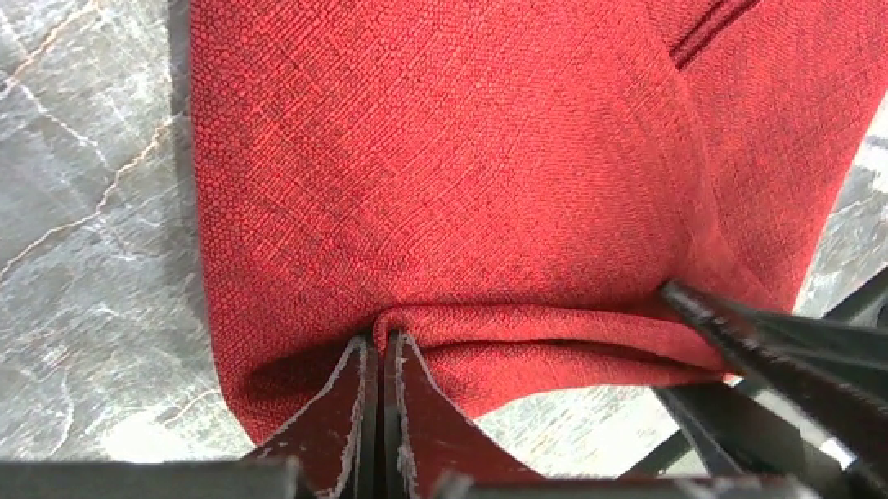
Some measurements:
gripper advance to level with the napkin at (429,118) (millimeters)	35
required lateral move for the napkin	right
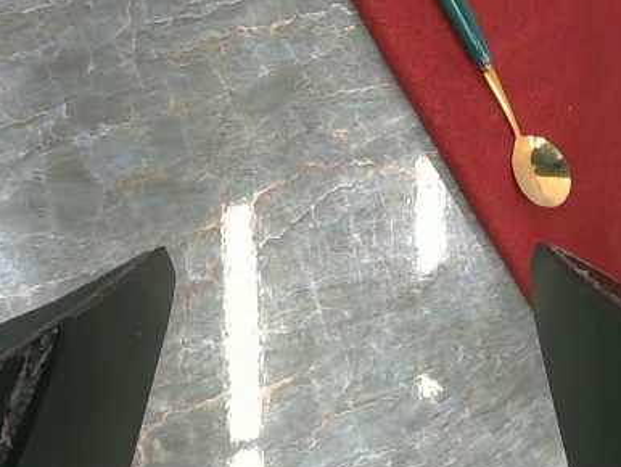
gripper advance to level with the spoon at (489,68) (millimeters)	210
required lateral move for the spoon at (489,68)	right
